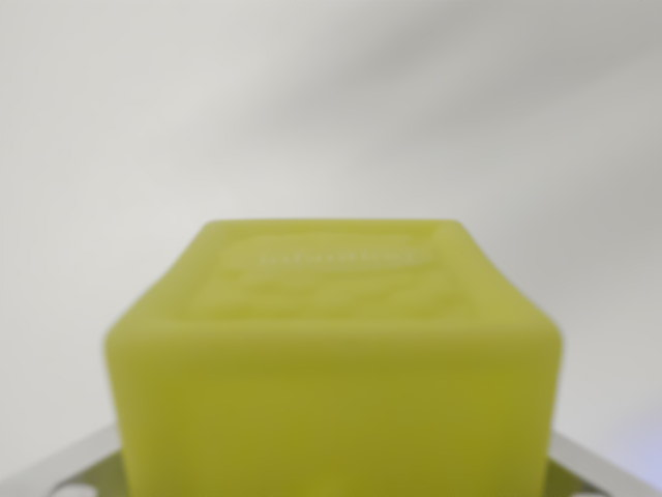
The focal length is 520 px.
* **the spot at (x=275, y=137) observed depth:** 35.1 cm
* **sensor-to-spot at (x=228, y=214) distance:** 36.5 cm
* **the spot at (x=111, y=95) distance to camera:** 34.5 cm
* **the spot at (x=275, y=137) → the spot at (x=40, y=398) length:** 27.1 cm
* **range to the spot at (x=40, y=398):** 40.5 cm
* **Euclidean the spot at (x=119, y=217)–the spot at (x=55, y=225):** 4.6 cm
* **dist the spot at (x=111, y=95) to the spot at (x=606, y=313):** 37.5 cm
